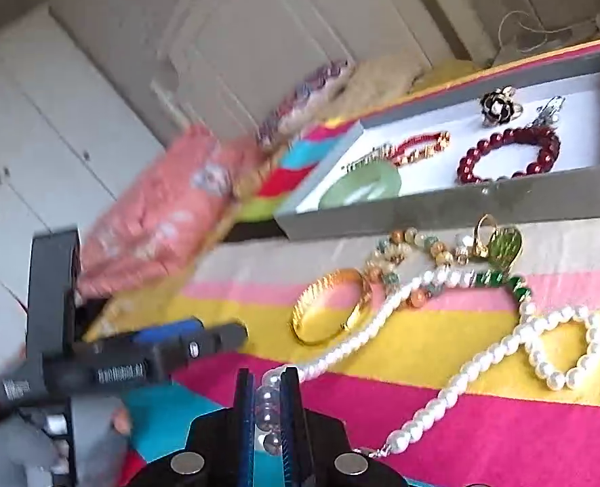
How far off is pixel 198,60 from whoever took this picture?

It's about 64.7 in away.

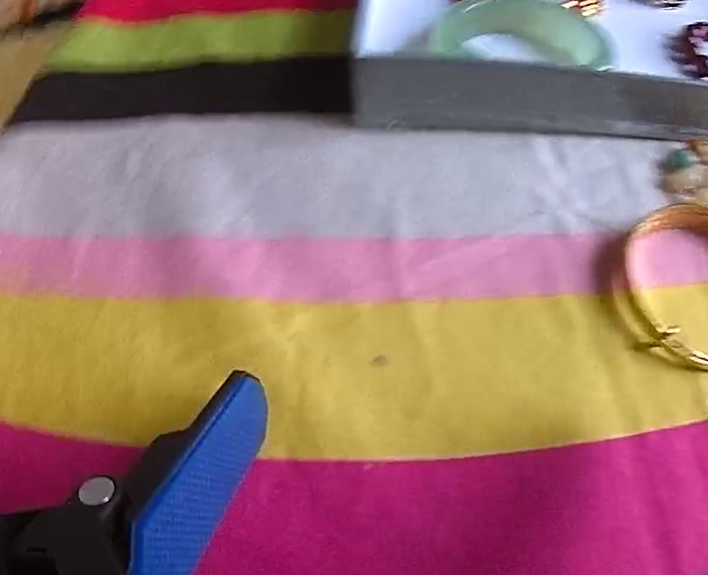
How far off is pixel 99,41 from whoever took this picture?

It's about 9.9 in away.

